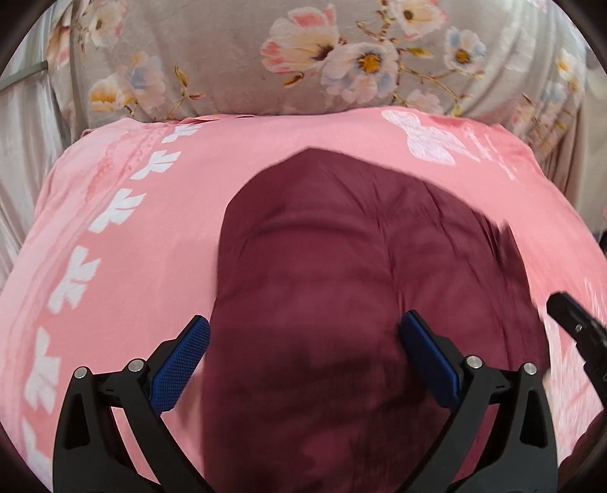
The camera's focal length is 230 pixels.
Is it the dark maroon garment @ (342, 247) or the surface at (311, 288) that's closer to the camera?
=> surface at (311, 288)
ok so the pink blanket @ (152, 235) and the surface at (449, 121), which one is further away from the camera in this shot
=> surface at (449, 121)
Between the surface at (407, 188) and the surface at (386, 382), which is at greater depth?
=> surface at (407, 188)
